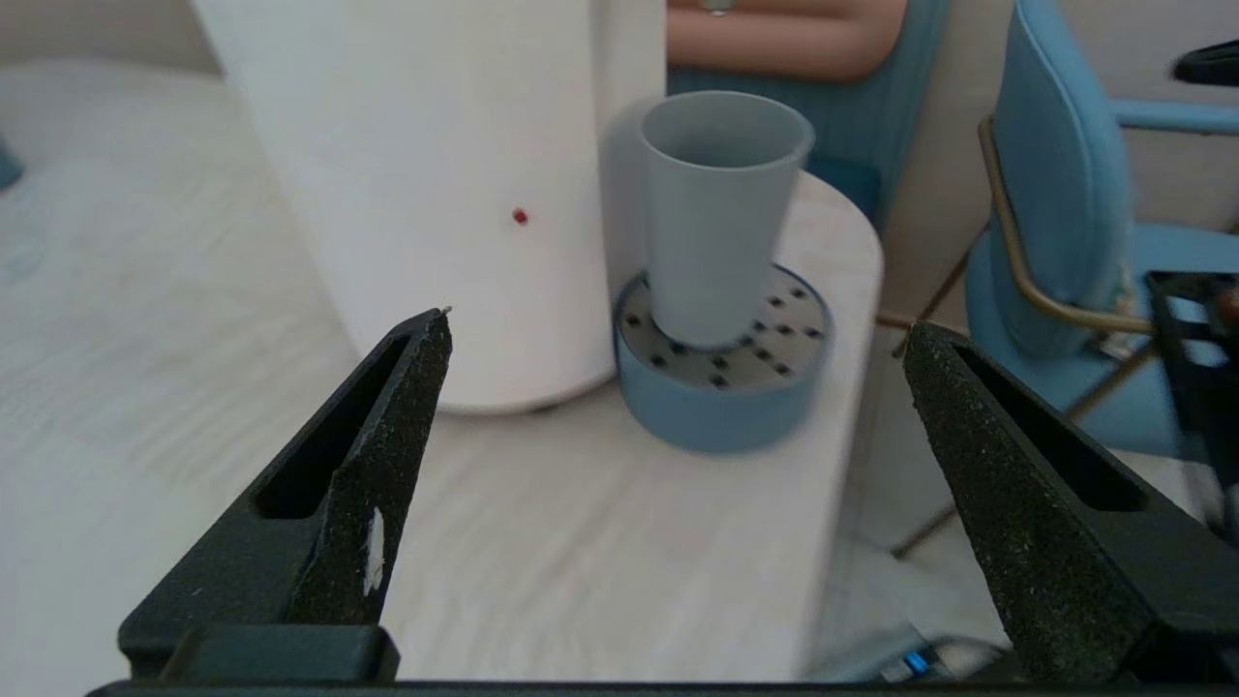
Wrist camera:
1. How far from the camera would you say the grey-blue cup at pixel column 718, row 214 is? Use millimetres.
about 279 mm
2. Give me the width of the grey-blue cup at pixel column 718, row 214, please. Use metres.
about 0.067 m
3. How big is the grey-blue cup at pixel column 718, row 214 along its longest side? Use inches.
about 5.0 in
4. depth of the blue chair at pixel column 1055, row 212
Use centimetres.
about 63.7 cm
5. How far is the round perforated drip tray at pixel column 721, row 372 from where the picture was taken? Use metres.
about 0.331 m
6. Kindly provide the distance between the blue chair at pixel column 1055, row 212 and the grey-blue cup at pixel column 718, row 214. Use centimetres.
about 54.3 cm
